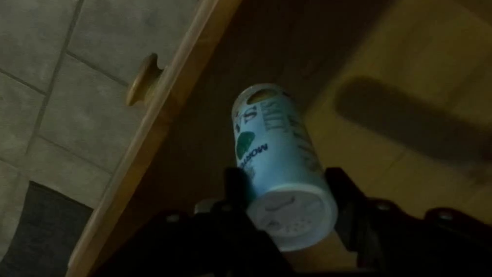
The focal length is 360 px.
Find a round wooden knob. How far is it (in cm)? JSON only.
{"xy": [144, 80], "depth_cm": 26.0}
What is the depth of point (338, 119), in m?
0.341
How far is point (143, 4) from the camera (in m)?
0.916
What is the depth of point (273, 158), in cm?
14.9
